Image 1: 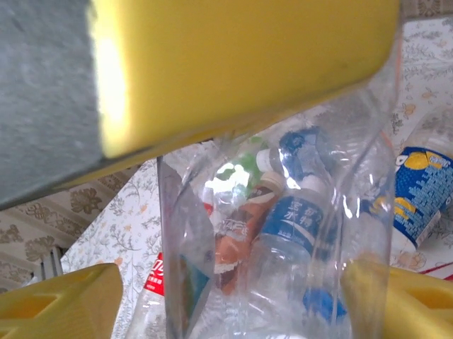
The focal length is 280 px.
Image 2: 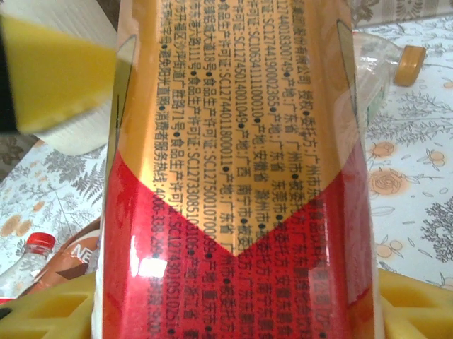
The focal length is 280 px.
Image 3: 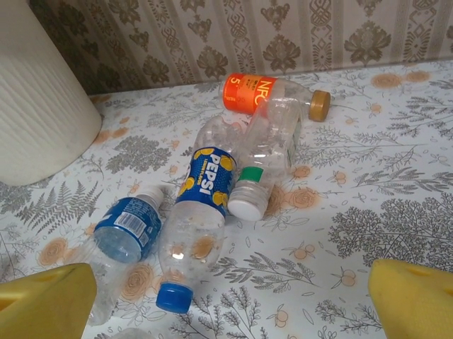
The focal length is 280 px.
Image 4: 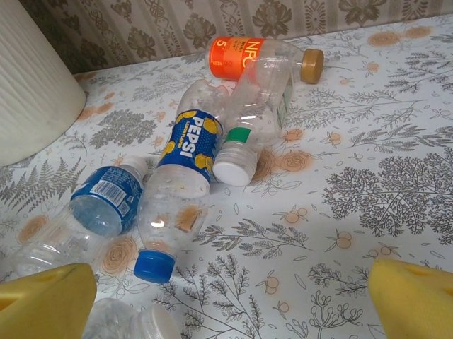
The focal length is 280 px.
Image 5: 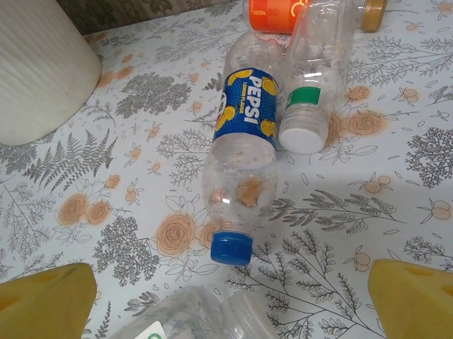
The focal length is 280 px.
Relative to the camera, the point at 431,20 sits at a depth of 11.6 in.
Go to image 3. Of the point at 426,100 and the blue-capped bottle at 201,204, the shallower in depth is the blue-capped bottle at 201,204.
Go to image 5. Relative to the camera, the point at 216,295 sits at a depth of 8.7 in.
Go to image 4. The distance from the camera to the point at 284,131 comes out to 12.8 in.
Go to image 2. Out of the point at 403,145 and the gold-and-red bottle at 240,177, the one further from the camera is the point at 403,145.
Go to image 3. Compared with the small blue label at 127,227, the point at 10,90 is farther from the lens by 4.3 in.
